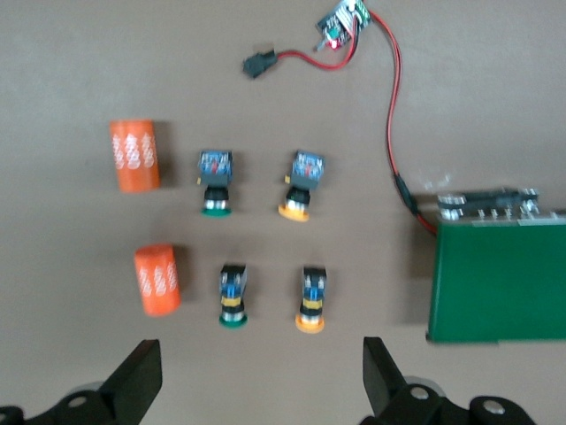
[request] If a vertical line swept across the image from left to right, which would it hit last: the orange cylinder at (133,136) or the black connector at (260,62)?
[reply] the black connector
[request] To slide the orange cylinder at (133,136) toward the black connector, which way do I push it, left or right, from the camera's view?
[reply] right
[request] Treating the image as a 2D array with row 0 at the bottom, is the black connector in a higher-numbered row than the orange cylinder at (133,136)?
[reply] yes
